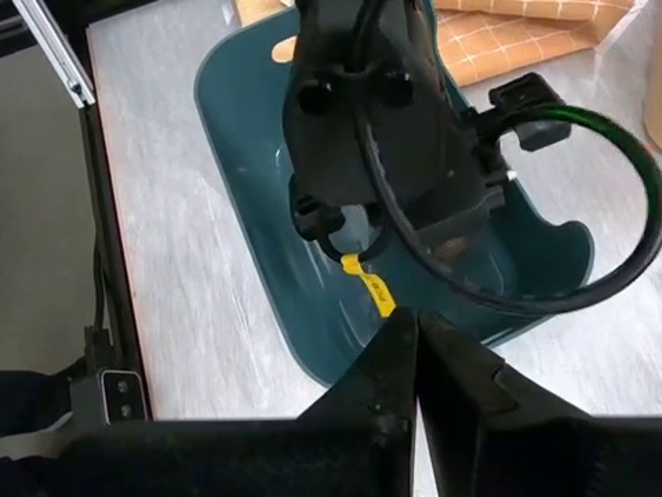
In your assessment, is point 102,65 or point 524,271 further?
point 102,65

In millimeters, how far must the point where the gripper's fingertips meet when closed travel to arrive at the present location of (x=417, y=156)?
84

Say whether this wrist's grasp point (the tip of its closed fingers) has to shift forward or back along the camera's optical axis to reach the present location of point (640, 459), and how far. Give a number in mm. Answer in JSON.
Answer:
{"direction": "back", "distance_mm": 75}

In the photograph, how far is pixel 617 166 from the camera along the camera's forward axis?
1.217 ft

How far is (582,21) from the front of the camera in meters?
0.39

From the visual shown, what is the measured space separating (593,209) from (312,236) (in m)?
0.25

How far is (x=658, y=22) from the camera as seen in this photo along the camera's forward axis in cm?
37.0

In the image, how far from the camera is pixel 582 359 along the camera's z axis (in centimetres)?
32.9

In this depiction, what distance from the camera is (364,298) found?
0.37 metres

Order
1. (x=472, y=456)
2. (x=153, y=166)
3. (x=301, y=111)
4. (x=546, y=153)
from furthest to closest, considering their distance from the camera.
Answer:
(x=153, y=166) > (x=546, y=153) > (x=301, y=111) > (x=472, y=456)

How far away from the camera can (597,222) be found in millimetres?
359

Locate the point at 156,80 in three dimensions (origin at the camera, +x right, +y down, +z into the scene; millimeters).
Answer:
(-183, -178, 491)

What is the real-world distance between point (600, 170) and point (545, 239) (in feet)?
0.41

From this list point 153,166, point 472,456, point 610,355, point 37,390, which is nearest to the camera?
point 472,456

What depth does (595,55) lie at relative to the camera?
40.8 cm

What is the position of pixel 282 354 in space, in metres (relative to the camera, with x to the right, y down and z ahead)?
(-0.039, 0.087, 0.374)

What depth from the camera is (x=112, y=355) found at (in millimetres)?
376

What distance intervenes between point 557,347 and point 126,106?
47.7 cm

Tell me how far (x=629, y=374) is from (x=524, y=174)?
185 millimetres

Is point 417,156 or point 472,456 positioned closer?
point 472,456

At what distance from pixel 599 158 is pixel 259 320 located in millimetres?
332

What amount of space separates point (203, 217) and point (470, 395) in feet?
1.29

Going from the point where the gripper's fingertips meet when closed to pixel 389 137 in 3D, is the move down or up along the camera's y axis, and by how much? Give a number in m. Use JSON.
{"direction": "up", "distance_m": 0.060}

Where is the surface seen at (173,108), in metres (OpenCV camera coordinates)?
(-0.161, -0.144, 0.475)

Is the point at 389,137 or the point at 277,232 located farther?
the point at 277,232

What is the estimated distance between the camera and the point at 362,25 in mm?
139

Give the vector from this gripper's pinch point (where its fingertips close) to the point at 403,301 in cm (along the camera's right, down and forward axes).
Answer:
(3.9, 2.5, 25.8)
